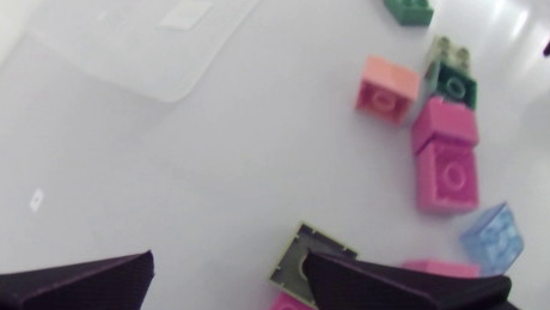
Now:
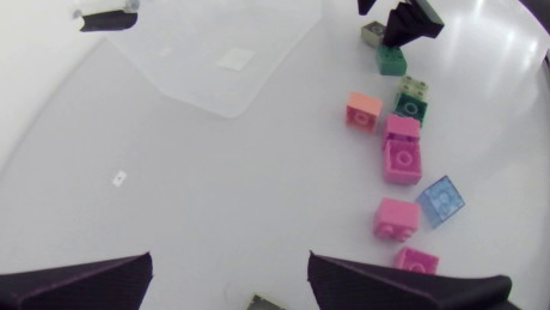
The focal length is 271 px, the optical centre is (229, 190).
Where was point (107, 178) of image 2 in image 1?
[25, 198]
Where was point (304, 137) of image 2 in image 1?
[289, 130]
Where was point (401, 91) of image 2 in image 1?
[438, 59]
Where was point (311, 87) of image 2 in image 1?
[297, 49]
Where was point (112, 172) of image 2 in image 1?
[30, 190]
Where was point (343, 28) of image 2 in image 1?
out of view
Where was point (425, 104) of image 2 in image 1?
[473, 83]
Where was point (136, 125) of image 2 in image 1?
[56, 120]
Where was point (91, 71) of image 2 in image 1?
[23, 52]
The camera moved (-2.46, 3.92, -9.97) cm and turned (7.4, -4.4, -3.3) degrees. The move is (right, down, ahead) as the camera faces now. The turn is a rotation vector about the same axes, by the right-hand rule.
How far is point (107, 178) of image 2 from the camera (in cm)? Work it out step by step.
Same point in image 1: (25, 198)
Lens distortion: too large to triangulate
Estimated depth ~ 31.6 cm
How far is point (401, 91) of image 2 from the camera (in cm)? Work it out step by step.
Same point in image 1: (438, 59)
Lens distortion: too large to triangulate
Estimated depth ~ 21.5 cm
